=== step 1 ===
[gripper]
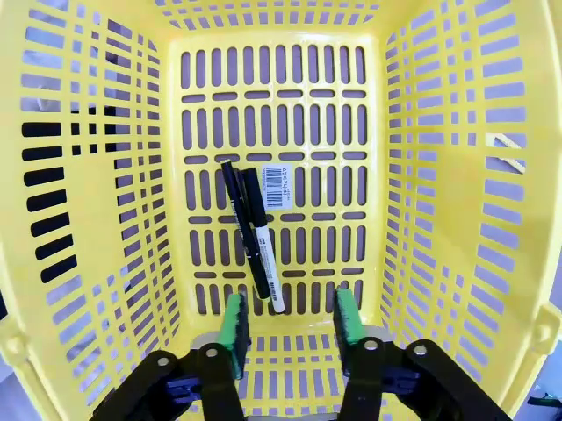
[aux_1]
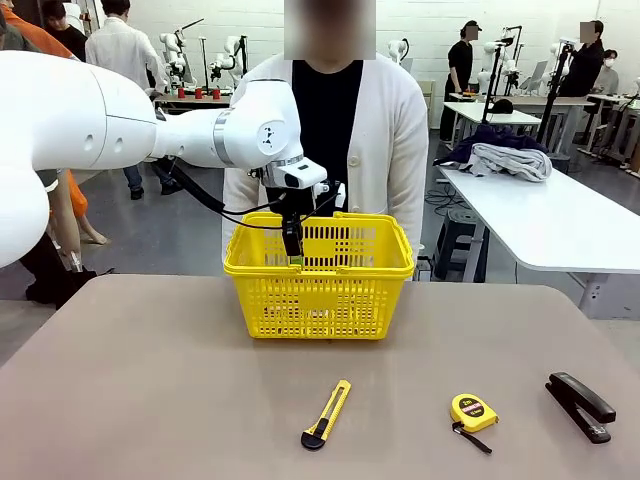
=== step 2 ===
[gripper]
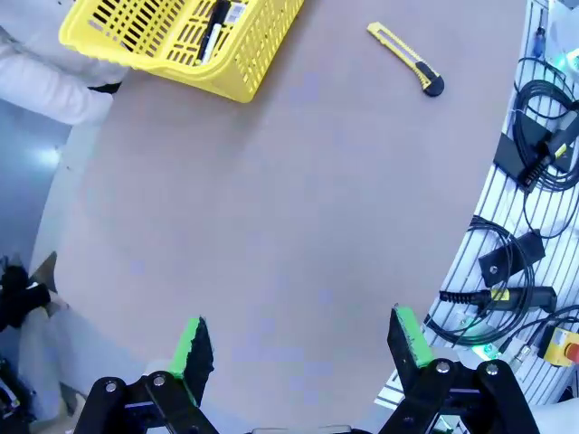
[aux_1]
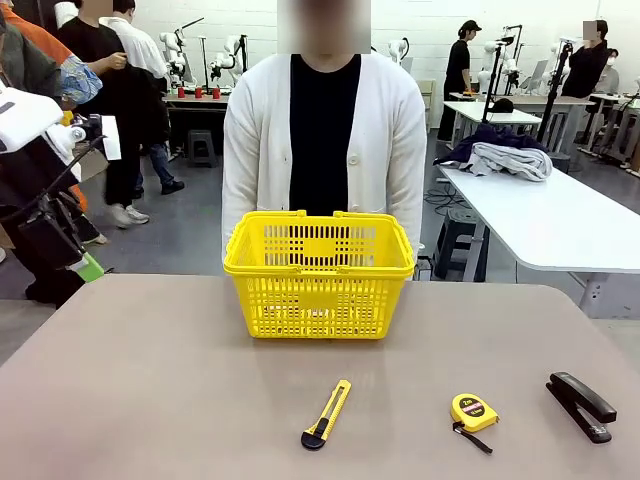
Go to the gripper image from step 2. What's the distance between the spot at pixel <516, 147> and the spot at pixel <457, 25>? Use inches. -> 10.5 inches.
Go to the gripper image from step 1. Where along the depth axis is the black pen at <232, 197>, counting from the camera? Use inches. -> 10.2 inches.
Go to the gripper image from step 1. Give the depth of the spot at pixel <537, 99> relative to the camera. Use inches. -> 3.8 inches.
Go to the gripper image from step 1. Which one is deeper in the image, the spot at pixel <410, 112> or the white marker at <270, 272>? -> The white marker at <270, 272>.
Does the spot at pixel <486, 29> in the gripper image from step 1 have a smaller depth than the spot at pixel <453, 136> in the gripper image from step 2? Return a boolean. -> True
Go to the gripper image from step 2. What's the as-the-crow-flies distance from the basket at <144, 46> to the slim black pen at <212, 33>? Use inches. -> 4.3 inches.
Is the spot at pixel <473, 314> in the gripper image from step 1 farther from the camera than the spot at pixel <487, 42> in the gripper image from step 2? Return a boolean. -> False
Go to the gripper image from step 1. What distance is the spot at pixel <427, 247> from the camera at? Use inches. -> 8.0 inches.
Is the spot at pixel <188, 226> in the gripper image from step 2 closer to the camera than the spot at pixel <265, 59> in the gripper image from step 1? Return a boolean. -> False
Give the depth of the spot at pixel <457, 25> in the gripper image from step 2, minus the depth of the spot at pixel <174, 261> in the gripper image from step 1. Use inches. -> 5.0 inches.
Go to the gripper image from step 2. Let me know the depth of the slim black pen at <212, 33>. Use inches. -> 17.4 inches.
